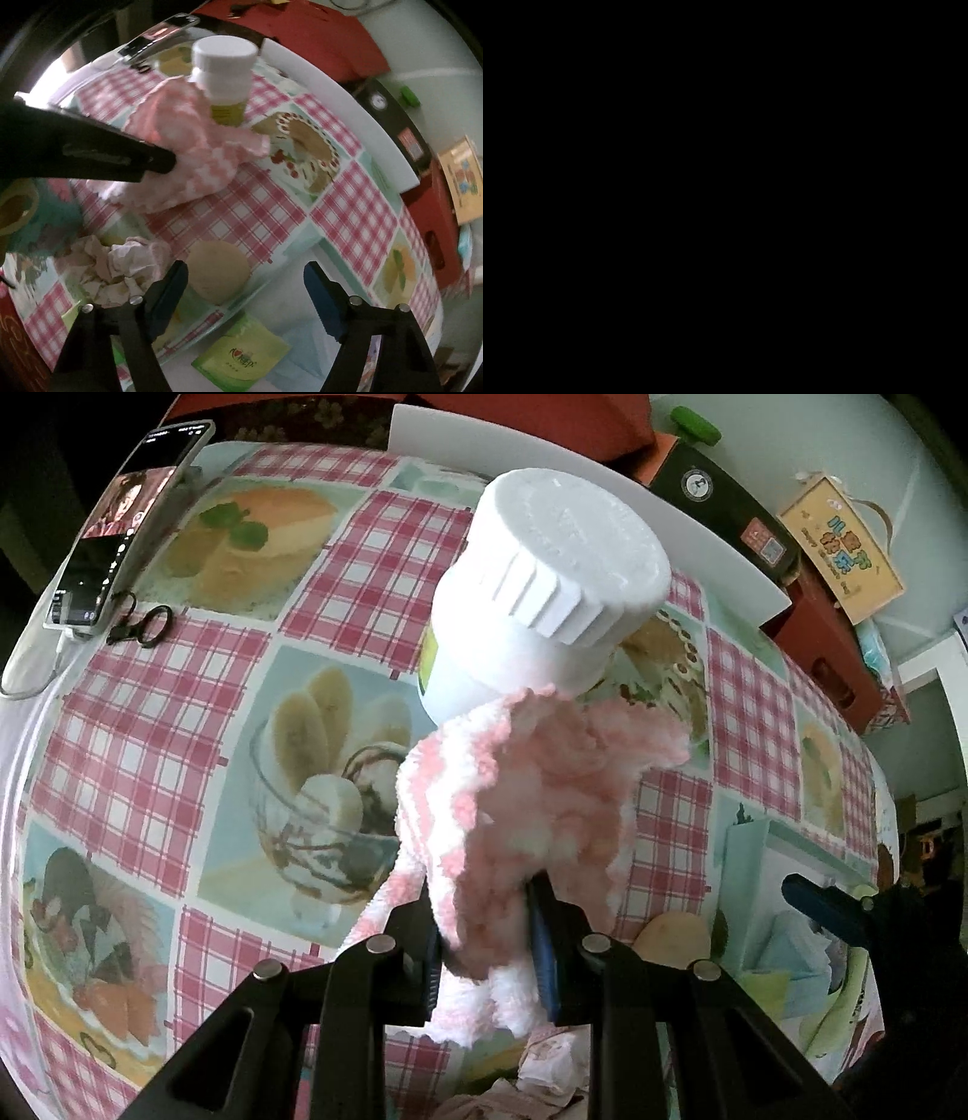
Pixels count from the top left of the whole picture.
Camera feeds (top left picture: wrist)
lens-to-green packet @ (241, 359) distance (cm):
10.1
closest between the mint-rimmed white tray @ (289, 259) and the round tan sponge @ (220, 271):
round tan sponge
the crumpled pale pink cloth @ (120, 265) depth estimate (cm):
11.2
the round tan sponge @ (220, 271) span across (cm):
5.1
